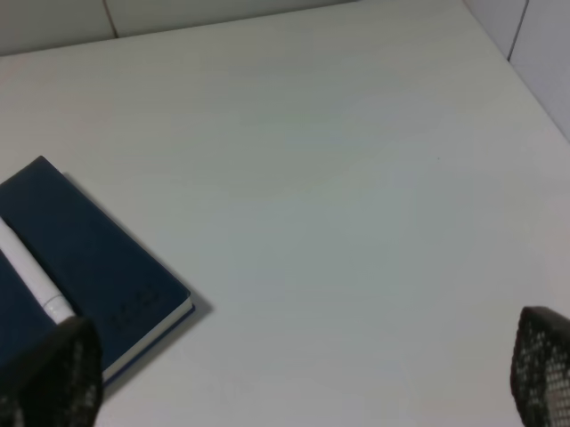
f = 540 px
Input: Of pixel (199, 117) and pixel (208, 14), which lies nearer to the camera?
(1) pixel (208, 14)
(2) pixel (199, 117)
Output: (2)
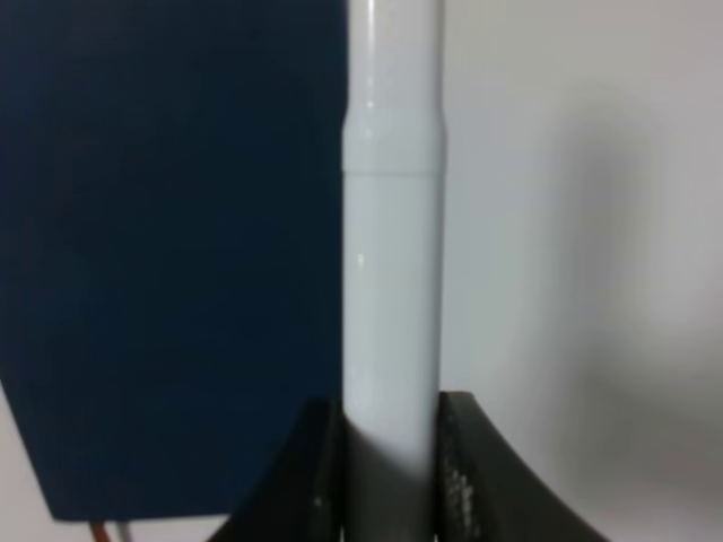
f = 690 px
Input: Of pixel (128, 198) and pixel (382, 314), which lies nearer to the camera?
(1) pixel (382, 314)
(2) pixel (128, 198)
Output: (1)
